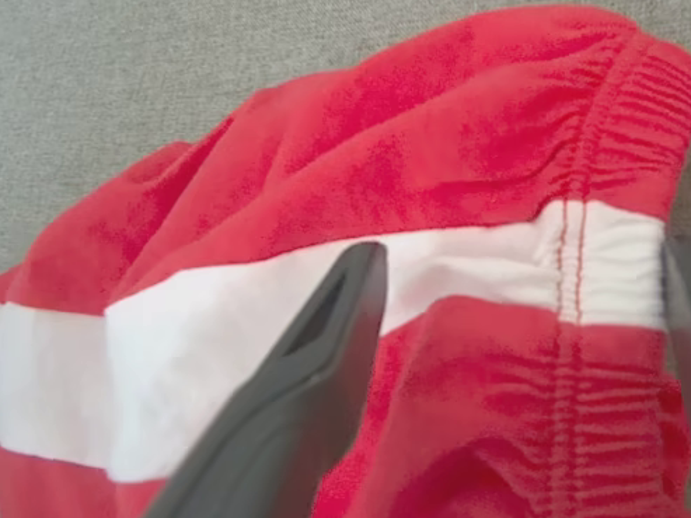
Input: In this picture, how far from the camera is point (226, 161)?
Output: 18.4 centimeters
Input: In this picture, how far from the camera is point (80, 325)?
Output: 21.3 centimeters
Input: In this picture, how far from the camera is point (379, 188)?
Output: 13.6 centimeters
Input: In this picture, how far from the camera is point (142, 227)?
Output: 20.7 centimeters
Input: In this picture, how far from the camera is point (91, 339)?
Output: 21.0 centimeters
